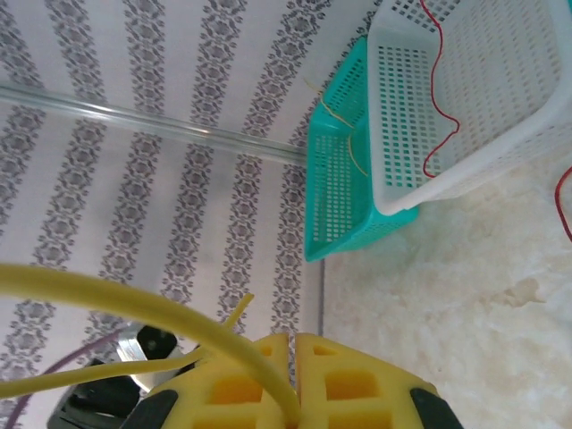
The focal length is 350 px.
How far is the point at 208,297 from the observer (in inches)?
32.69

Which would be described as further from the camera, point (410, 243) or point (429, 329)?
point (410, 243)

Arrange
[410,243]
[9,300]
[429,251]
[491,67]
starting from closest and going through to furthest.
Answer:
[491,67], [429,251], [410,243], [9,300]

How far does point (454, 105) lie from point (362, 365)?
0.51 metres

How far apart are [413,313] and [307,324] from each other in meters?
0.41

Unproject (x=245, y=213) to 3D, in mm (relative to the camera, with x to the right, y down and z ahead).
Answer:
(-107, -13, 923)

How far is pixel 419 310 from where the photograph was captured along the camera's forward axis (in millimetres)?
504

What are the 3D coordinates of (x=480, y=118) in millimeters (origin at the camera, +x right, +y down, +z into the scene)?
(245, -126, 440)

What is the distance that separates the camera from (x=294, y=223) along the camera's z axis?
959 millimetres

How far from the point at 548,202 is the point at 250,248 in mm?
662

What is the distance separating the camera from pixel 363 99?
0.71 metres

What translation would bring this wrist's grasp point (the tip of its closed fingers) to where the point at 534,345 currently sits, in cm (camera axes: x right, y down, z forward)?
(24.0, 8.8, 24.3)

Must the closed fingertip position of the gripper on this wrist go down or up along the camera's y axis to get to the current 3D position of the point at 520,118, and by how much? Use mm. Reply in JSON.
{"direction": "up", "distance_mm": 146}

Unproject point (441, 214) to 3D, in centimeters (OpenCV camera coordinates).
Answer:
(21.8, -0.6, 49.3)

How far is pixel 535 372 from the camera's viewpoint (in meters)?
0.33

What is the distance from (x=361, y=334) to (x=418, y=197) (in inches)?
13.98

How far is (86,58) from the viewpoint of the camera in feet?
2.39

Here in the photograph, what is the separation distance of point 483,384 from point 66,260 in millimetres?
793

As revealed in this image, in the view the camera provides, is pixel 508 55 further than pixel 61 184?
No

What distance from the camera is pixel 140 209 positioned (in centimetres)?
84.0

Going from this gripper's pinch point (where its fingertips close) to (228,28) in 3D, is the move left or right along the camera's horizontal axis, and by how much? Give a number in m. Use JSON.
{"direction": "left", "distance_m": 0.107}

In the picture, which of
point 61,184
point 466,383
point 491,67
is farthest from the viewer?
point 61,184

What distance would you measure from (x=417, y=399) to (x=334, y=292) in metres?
0.74

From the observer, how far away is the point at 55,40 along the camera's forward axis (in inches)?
27.13

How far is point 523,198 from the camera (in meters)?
0.37

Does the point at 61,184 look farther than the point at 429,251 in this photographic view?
Yes

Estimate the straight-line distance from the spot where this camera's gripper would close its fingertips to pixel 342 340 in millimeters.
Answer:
665
